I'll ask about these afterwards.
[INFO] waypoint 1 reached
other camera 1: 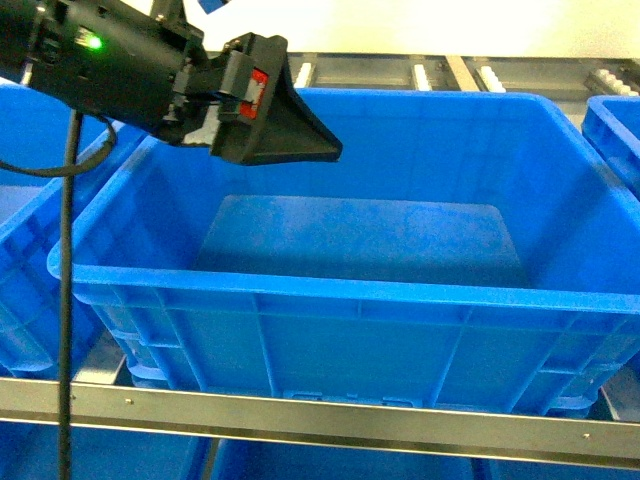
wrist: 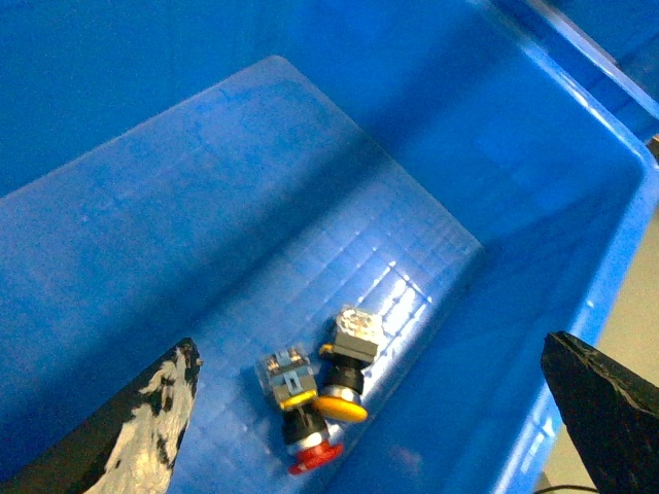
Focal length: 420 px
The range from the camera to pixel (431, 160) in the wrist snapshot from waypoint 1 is 0.38 metres.
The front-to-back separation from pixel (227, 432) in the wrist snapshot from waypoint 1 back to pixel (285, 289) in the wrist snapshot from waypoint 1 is 0.06 metres.
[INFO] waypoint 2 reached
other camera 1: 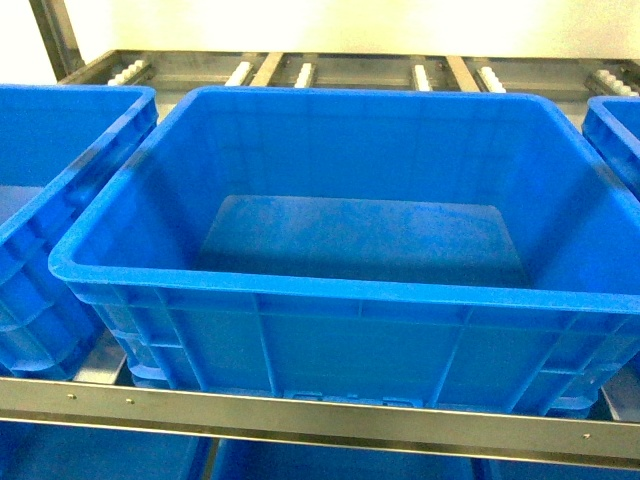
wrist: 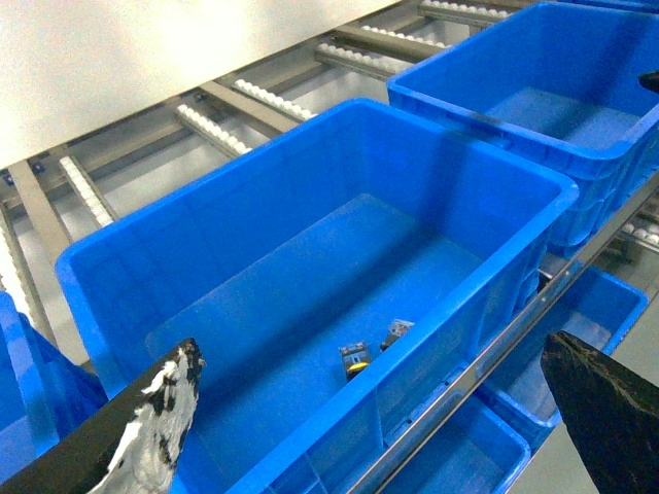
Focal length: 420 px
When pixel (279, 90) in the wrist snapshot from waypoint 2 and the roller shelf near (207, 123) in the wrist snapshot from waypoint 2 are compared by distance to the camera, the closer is the roller shelf near (207, 123) in the wrist snapshot from waypoint 2.
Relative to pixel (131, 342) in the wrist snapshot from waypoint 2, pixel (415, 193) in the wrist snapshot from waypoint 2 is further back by 0.15 metres.
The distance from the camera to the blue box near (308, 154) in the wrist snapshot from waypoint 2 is 0.55 metres.
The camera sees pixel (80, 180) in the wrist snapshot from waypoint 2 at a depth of 0.85 metres.
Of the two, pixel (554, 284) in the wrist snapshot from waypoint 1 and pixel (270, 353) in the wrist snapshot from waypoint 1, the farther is pixel (270, 353) in the wrist snapshot from waypoint 1.
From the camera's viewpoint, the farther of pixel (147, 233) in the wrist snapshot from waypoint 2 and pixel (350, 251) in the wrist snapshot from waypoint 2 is pixel (350, 251) in the wrist snapshot from waypoint 2.
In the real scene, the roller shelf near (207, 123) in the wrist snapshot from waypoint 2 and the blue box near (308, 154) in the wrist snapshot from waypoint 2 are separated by 0.50 metres, point to point.
